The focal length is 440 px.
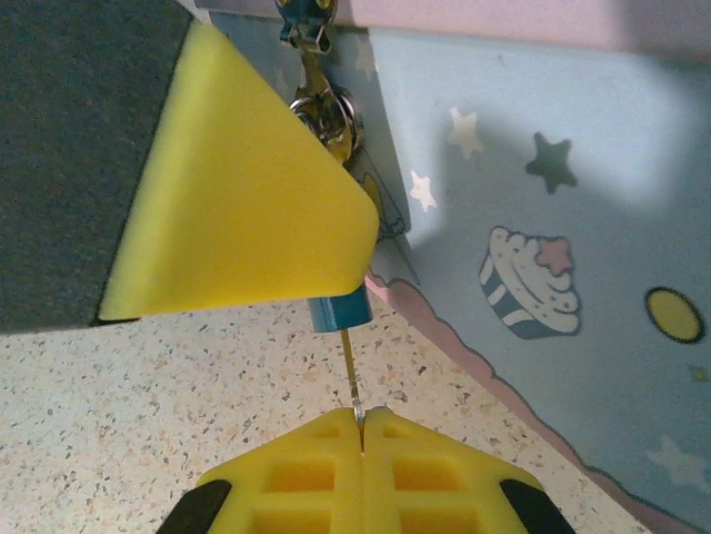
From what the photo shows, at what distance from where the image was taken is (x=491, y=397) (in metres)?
0.142

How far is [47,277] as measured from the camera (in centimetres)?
4.4

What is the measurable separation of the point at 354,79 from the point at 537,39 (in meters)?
0.039

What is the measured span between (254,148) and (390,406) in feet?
0.391

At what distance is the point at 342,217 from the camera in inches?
2.57

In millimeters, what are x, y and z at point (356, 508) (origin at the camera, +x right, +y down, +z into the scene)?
(0, 32, 58)

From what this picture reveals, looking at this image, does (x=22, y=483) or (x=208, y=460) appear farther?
(x=22, y=483)

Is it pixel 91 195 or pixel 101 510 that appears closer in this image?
pixel 91 195

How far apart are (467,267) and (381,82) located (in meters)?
0.032

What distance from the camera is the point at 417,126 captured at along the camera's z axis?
0.064 m

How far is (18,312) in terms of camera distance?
0.144 ft

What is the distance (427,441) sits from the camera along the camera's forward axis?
7.6 cm

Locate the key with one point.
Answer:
[351, 378]

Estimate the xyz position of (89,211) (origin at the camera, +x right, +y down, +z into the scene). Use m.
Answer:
(-0.028, -0.006, 0.045)

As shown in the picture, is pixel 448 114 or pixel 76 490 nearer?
pixel 448 114

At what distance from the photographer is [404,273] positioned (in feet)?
0.294

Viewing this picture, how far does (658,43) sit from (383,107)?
0.042 m

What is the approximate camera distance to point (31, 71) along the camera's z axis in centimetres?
4.2
